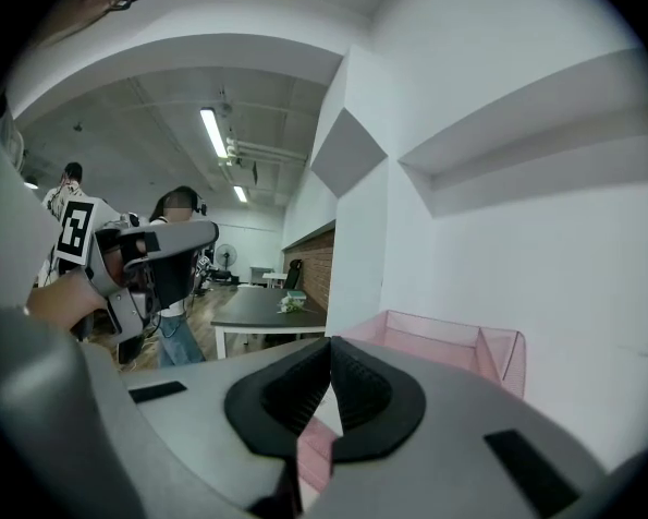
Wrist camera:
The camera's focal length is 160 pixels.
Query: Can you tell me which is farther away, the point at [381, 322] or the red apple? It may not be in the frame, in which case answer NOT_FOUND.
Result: NOT_FOUND
Query: Locate the organizer and estimate the distance from the camera (mm). It may not be in the frame, in which case answer NOT_FOUND.
Result: [460, 344], 261mm
